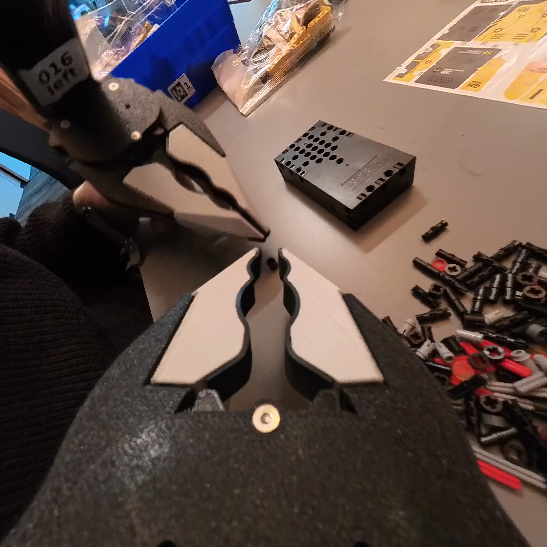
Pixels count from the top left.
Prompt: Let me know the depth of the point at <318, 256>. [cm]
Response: 17.9 centimeters

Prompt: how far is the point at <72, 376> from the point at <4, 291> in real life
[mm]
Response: 88 millimeters

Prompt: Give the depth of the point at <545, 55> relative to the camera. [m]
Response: 0.176 meters

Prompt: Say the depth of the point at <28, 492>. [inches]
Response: 5.3 inches

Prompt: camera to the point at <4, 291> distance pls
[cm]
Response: 18.2 centimeters

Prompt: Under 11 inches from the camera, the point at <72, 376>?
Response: yes

